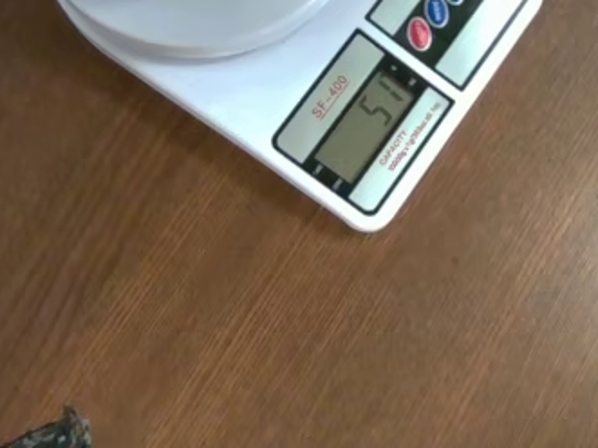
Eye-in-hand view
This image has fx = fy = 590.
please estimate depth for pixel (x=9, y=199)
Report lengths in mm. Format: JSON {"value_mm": 287}
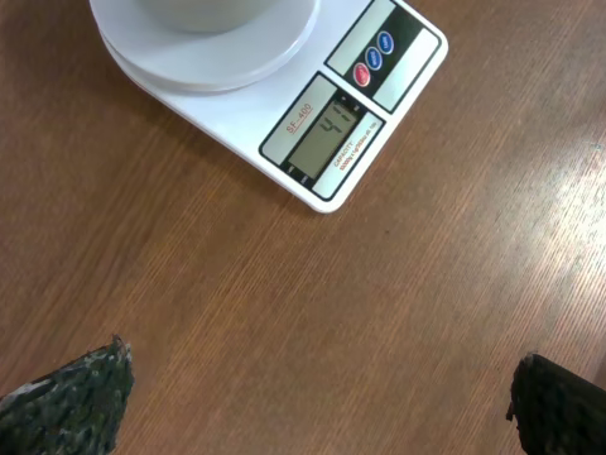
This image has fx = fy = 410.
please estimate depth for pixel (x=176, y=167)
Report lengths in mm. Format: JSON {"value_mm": 279}
